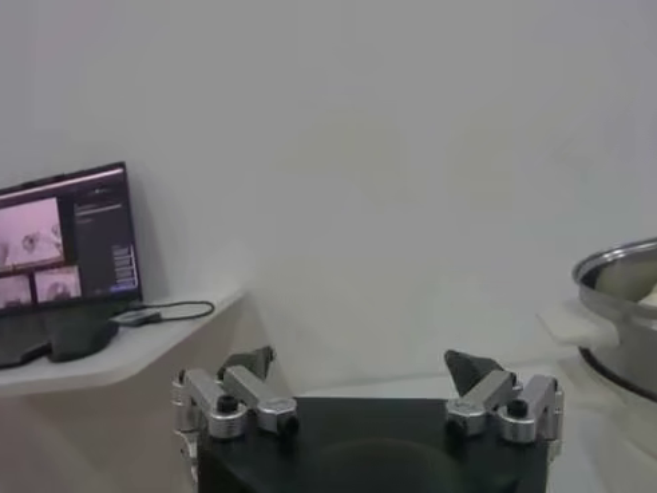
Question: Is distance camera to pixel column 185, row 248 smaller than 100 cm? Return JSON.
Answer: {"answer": true}

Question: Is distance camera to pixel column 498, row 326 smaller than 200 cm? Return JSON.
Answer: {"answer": true}

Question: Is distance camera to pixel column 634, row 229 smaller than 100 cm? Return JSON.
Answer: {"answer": true}

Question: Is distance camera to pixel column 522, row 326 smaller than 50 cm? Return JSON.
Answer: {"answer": false}

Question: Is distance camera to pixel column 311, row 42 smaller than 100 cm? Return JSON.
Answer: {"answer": true}

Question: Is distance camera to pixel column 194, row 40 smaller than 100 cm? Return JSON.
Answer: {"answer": true}

